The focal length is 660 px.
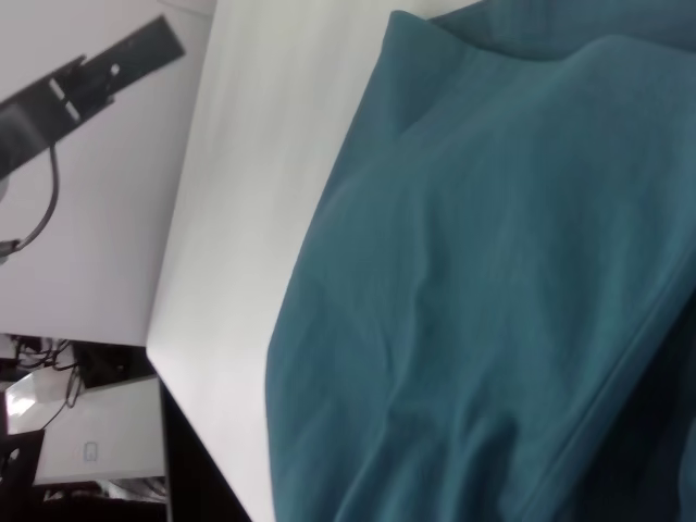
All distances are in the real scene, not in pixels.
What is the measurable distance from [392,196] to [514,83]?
0.10 m

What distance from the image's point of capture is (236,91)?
62.7cm

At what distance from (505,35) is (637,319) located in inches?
5.62

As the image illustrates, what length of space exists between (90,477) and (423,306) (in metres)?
1.61

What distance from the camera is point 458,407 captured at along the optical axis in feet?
0.92

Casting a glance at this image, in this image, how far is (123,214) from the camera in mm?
782

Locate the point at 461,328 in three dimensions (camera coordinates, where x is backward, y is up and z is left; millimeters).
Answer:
(-291, -29, -47)

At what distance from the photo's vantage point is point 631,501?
0.21 m

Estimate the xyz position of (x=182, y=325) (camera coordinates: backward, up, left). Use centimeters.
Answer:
(-65.5, -6.1, 17.0)

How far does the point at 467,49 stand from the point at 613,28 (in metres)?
0.09

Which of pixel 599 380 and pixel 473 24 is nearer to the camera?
pixel 599 380

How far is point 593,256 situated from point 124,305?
0.64 m

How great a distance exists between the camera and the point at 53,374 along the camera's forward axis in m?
1.66

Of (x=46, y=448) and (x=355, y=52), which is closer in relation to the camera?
(x=355, y=52)

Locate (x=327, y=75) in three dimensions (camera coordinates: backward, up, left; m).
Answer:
(-0.460, 0.131, 0.018)

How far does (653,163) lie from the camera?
0.721ft

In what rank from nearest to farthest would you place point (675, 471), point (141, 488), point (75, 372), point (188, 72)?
point (675, 471) → point (188, 72) → point (75, 372) → point (141, 488)

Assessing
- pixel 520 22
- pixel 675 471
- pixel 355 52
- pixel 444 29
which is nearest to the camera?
pixel 675 471

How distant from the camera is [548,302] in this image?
252 mm

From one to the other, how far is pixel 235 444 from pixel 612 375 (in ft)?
1.13

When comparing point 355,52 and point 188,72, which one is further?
point 188,72

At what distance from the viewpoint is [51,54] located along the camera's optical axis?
2.397 feet

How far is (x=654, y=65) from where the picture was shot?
0.22 m
